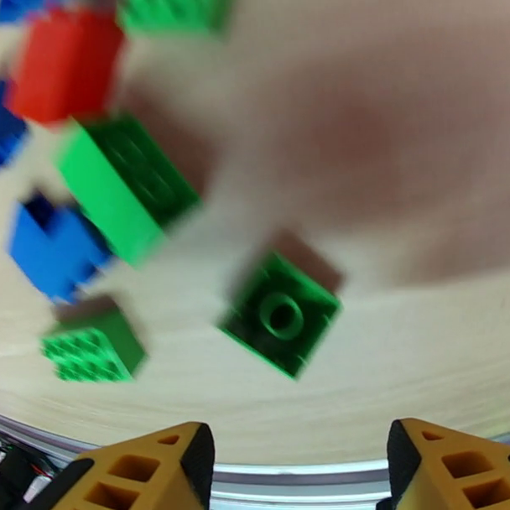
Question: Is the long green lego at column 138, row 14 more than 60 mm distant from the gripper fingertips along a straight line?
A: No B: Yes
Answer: B

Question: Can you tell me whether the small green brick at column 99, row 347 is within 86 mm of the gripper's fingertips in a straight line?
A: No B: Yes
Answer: A

